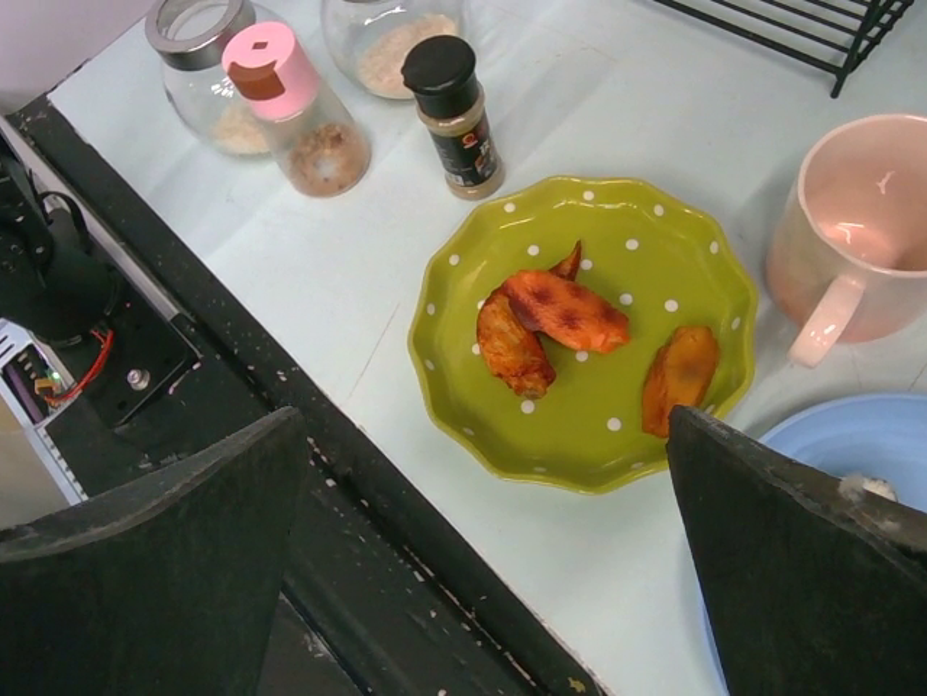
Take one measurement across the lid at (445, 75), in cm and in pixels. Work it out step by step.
True size ≈ 3.9 cm
Edge pixels: (404, 84), (474, 70)
Size in the image = √((474 - 404)² + (84 - 70)²) = 71 px
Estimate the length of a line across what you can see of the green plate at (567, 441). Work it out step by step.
True size ≈ 19.0 cm
Edge pixels: (412, 324), (752, 345)
Size in the image = √((752 - 412)² + (345 - 324)²) = 341 px
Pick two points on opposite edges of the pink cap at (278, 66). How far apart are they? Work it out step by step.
True size ≈ 4.4 cm
Edge pixels: (238, 90), (303, 52)
Size in the image = √((303 - 238)² + (90 - 52)²) = 75 px
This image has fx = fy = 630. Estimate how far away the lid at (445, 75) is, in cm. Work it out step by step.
Depth = focal length × true size / size in the image = 630 × 3.9 / 71 = 34.6 cm
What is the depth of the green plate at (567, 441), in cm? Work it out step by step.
Depth = focal length × true size / size in the image = 630 × 19.0 / 341 = 35.1 cm
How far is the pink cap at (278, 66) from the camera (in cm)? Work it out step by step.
Depth = focal length × true size / size in the image = 630 × 4.4 / 75 = 37.0 cm
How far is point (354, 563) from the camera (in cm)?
34.6
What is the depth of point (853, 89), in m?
0.403
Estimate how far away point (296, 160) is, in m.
0.418
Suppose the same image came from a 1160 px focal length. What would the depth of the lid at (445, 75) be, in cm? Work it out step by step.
Depth = focal length × true size / size in the image = 1160 × 3.9 / 71 = 63.7 cm
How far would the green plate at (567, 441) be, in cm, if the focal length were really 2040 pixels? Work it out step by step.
Depth = focal length × true size / size in the image = 2040 × 19.0 / 341 = 113.7 cm
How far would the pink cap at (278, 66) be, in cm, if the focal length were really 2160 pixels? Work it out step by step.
Depth = focal length × true size / size in the image = 2160 × 4.4 / 75 = 126.7 cm
